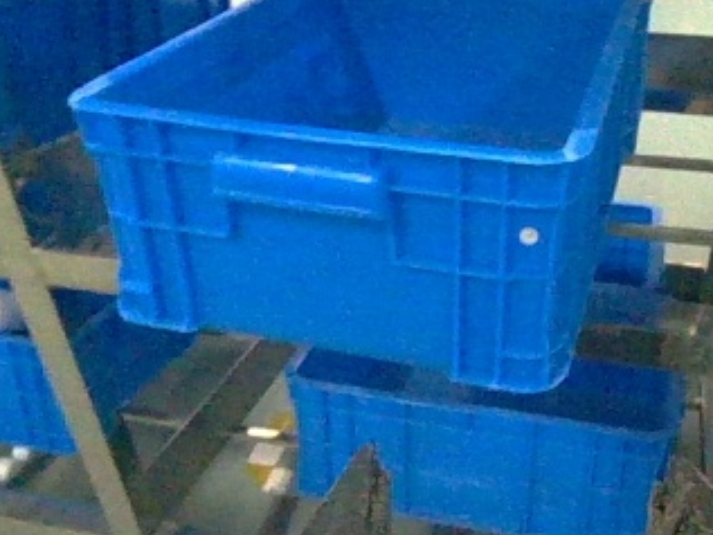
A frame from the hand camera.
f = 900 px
please estimate depth for pixel (255, 201)
Measure in inches. Just the number.
=> 21.3
What's farther from the viewpoint: pixel (280, 306) or pixel (484, 241)?
=> pixel (280, 306)
What's the 3D distance pixel (255, 201) to pixel (280, 306) (inches)? Just the number.
=> 3.7
Pixel (127, 311) — depth (inches)? Just the number.
=> 26.1
Could you estimate how far pixel (163, 223) is from the camera (inches)? Just the number.
=> 23.7
Compared with pixel (549, 261), is pixel (41, 457) closer to the camera? Answer yes or no.
=> No
